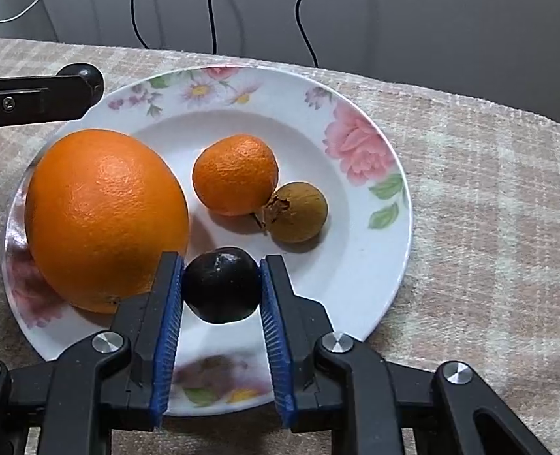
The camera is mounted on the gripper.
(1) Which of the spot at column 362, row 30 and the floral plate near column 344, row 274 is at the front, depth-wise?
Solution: It looks like the floral plate near column 344, row 274 is nearer.
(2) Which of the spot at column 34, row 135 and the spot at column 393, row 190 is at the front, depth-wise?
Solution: It looks like the spot at column 393, row 190 is nearer.
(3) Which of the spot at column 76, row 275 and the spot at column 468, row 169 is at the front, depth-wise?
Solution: It looks like the spot at column 76, row 275 is nearer.
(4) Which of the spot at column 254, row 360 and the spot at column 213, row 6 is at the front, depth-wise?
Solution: It looks like the spot at column 254, row 360 is nearer.
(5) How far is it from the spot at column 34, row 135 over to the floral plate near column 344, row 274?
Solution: I get 0.222 m.
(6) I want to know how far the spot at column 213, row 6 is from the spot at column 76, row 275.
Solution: Roughly 0.418 m.
